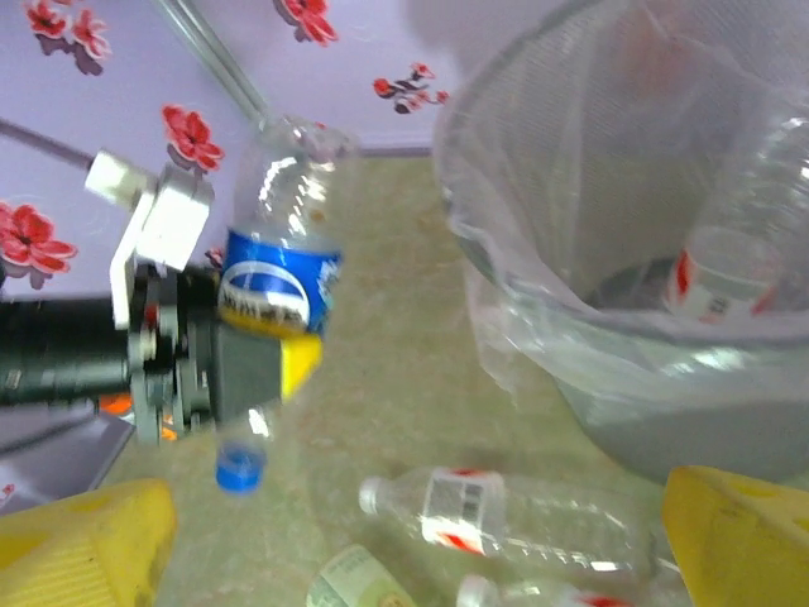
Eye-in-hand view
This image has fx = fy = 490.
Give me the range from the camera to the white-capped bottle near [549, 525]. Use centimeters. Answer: 40.3
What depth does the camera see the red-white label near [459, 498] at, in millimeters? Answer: 384
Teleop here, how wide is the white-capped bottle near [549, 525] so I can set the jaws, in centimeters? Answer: 6.5
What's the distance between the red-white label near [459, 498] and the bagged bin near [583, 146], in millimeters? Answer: 281
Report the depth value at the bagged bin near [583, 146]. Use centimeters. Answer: 35.1
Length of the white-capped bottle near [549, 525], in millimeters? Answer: 239
